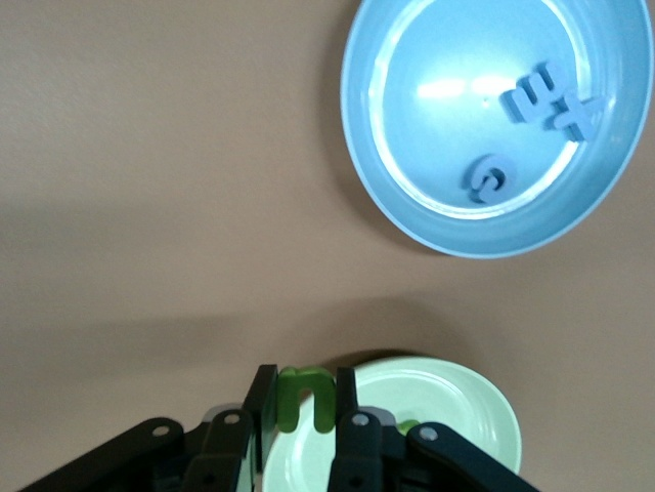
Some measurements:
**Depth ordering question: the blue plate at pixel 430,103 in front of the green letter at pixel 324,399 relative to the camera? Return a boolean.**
False

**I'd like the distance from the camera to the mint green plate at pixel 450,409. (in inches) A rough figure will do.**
About 12 inches

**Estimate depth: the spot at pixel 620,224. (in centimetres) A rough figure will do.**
About 30 centimetres

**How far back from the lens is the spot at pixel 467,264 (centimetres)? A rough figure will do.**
About 29 centimetres

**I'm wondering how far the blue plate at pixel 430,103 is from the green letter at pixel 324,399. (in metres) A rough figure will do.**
About 0.19 metres

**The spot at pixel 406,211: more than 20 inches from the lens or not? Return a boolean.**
False

